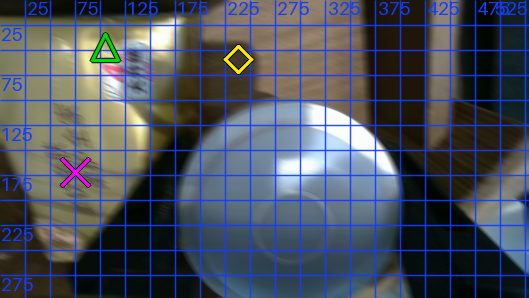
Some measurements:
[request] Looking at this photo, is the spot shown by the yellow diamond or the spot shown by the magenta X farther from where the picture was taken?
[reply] the spot shown by the yellow diamond
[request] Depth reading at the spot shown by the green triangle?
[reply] 12.2 cm
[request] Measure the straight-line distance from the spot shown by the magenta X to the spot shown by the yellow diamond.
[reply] 11.7 cm
